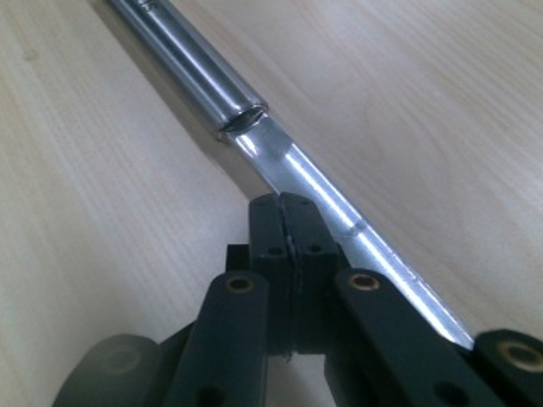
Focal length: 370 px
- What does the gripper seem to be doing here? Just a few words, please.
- Grasping or reaching for a metal object
- At what distance from the camera does the spot at pixel (x=492, y=131) appear? No need to be exact.
- 6 inches
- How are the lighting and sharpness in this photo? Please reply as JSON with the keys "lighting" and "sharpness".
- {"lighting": "bright enough to see clearly, with strong reflections on the metal", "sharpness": "somewhat soft and grainy"}
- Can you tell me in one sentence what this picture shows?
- A black gripper is positioned at a shiny metal object, with a rounded, tube-like part and a flatter part, lying on a pale wood-grain surface.
